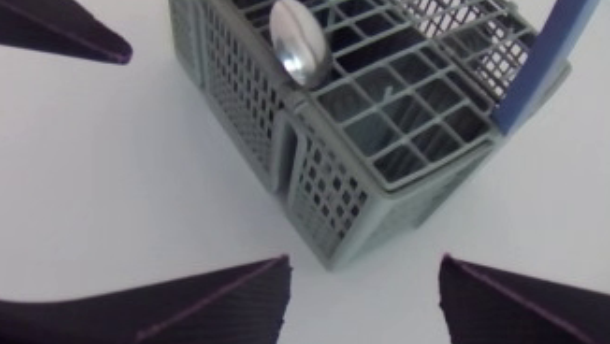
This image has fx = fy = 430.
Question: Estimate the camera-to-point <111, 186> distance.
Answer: 26.1 cm

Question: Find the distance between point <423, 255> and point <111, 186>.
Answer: 20.9 cm

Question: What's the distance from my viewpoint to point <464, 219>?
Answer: 27.9 cm

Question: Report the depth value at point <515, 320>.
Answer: 6.9 cm

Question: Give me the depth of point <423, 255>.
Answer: 26.4 cm

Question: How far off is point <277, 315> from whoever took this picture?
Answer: 12.0 cm

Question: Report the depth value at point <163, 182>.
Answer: 26.7 cm

